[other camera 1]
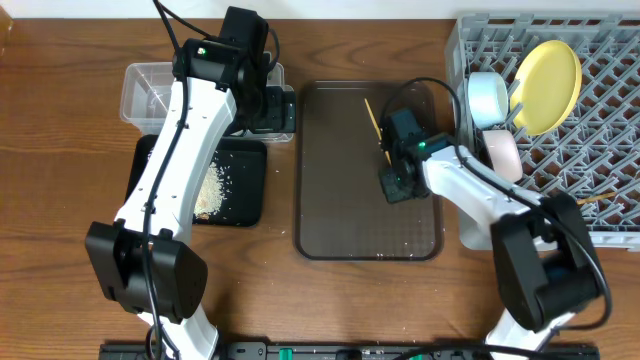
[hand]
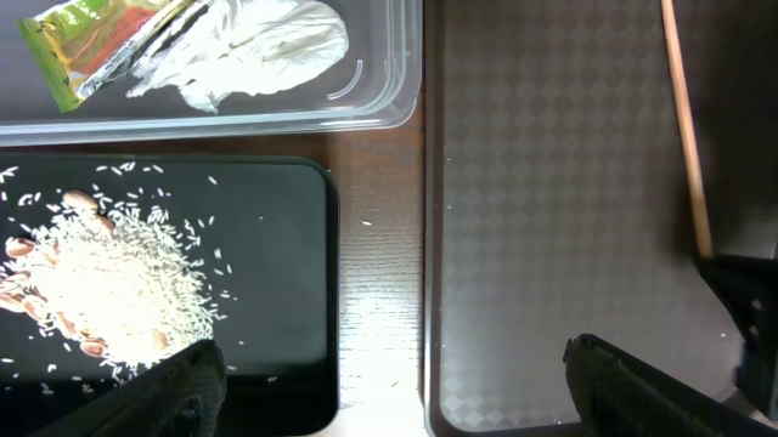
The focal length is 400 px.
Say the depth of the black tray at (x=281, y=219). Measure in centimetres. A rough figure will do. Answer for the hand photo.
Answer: Roughly 26 centimeters from the viewpoint.
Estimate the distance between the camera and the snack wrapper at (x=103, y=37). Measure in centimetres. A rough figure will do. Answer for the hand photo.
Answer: 20 centimeters from the camera.
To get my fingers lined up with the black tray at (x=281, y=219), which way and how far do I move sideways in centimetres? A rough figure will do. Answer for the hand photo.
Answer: It comes to 7 centimeters to the left.
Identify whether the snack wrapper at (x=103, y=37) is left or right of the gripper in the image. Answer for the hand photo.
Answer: Left!
